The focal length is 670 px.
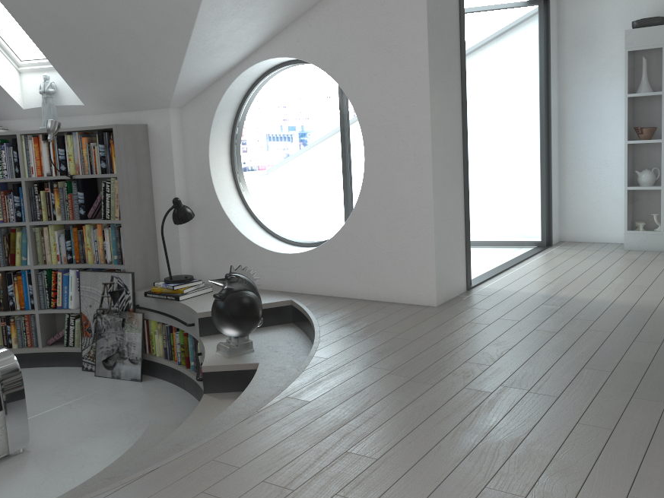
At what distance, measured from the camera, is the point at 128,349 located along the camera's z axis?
5.45 m

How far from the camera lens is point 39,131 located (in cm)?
557

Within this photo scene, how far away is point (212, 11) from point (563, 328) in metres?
2.85

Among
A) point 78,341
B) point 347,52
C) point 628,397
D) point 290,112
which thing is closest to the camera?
point 628,397

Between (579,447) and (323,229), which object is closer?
(579,447)

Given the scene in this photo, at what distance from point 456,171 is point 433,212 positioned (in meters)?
0.47

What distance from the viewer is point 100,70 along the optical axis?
513cm

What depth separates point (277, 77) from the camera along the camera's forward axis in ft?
114

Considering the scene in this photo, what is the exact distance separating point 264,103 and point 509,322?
1265 inches

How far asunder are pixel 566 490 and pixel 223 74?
4037 millimetres

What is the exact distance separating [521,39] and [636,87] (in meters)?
4.78

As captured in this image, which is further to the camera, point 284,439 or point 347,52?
point 347,52

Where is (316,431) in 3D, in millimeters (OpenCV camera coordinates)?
(-60, 712, 2656)

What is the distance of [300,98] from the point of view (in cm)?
3502

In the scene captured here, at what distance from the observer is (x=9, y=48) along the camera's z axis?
5.51 meters

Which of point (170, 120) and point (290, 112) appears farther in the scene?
point (290, 112)

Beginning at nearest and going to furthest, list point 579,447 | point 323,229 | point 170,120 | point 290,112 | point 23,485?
point 579,447
point 23,485
point 170,120
point 323,229
point 290,112

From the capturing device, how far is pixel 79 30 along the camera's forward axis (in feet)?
15.3

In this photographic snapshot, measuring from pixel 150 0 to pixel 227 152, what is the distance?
5.56ft

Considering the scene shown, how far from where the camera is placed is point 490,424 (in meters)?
2.65

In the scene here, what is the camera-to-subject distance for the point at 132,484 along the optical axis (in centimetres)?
230

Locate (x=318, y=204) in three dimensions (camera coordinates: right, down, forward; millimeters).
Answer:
(-514, -1679, 25127)

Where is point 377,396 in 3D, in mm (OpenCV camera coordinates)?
(200, 647, 2988)
